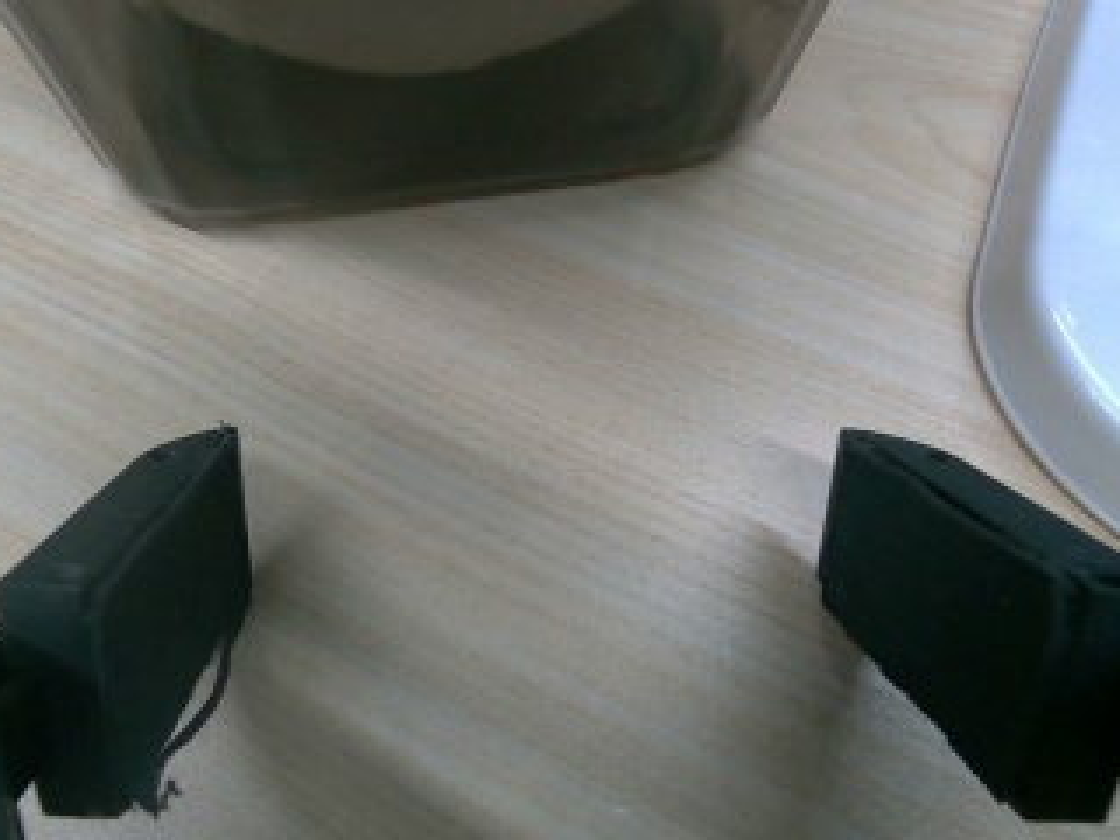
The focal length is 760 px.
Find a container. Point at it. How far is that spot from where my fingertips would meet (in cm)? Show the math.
Where the fingertips would meet: at (528, 464), depth ≈ 11.2 cm
Container: at (260, 106), depth ≈ 11.1 cm
Ahead = object depth - fingertip depth = 11.1 - 11.2 = -0.1 cm
Right of the fingertips ≈ -3.9 cm
Down from the fingertips ≈ -5.2 cm
Straight-line distance = √(ahead² + right² + down²) = √((-0.1)² + (-3.9)² + (-5.2)²) = 6.5 cm
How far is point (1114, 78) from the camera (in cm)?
13.4
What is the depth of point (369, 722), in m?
0.095
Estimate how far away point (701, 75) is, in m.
0.122
